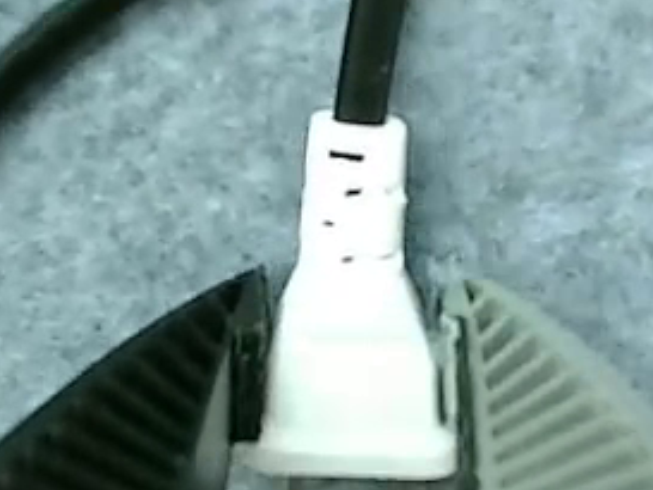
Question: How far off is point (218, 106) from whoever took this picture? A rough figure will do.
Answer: 11 centimetres.

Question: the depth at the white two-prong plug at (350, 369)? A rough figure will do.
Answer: 12 centimetres.

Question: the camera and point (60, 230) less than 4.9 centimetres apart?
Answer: Nope.

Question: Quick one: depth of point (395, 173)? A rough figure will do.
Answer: 11 centimetres.

